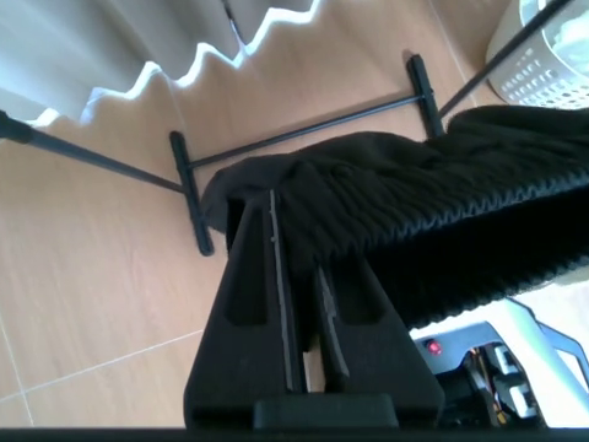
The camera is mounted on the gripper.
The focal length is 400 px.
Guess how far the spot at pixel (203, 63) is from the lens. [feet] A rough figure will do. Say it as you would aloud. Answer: Five feet
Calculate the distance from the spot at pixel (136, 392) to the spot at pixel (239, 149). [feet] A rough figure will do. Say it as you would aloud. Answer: Three feet
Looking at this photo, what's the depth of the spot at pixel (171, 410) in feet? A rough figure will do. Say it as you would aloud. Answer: Four feet
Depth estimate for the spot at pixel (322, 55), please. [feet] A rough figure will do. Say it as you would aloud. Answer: Four feet
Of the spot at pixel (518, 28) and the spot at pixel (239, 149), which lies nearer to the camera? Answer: The spot at pixel (518, 28)
